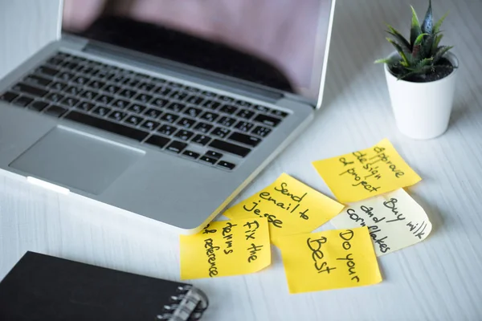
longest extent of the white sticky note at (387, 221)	84 millimetres
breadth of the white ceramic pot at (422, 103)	73 millimetres
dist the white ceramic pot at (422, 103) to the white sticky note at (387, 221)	119 millimetres
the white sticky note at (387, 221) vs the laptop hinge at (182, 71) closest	the white sticky note
